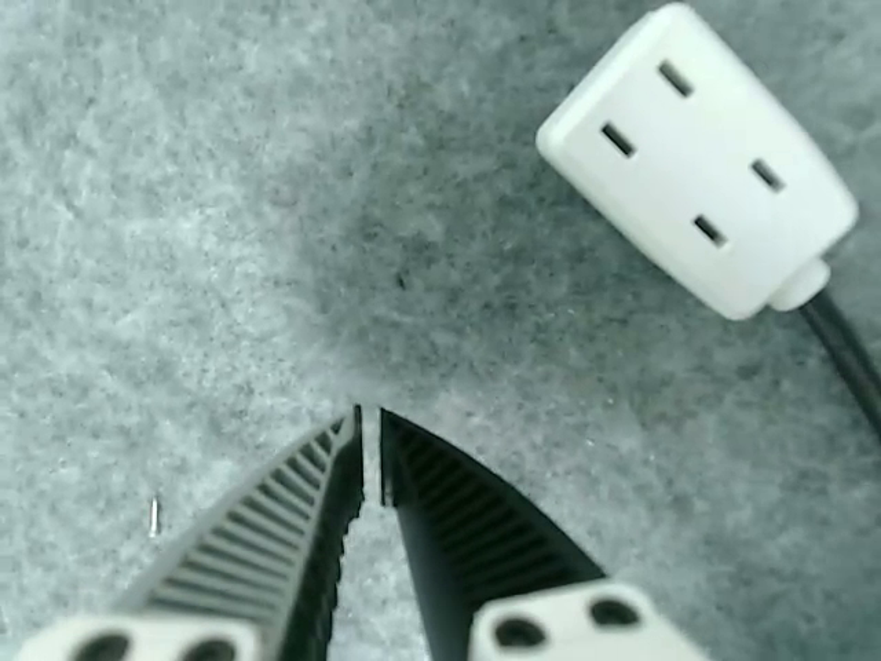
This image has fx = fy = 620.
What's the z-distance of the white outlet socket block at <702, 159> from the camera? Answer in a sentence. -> Seen from the camera, the white outlet socket block at <702, 159> lies at a depth of 10.0 cm.
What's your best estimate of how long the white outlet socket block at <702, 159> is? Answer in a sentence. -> At its longest, the white outlet socket block at <702, 159> measures roughly 5.6 cm.
